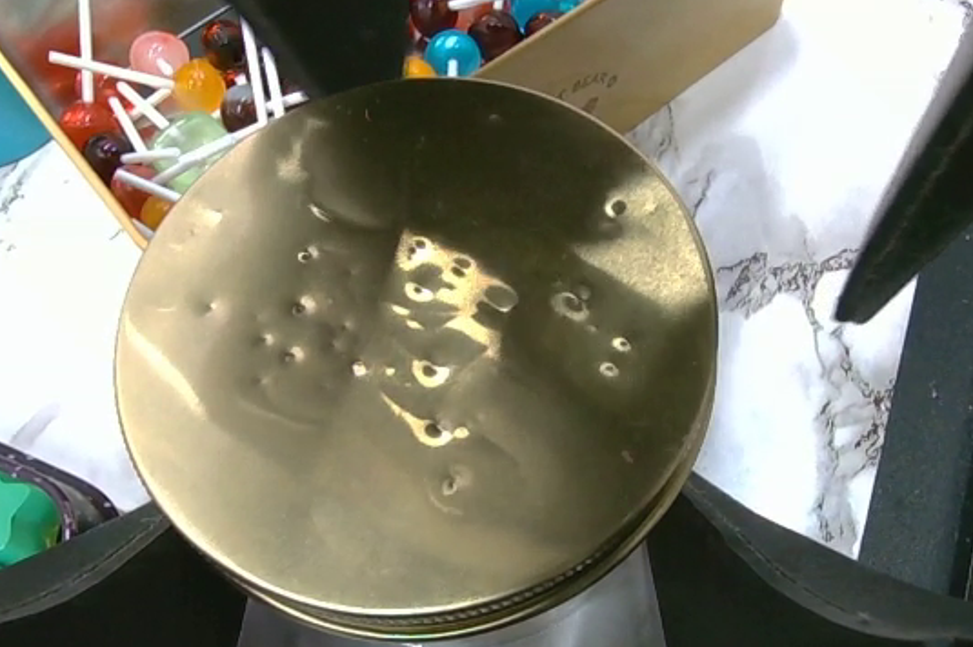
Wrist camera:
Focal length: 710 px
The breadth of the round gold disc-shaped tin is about 79 millimeters.
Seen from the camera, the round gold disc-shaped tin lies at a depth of 94 millimeters.
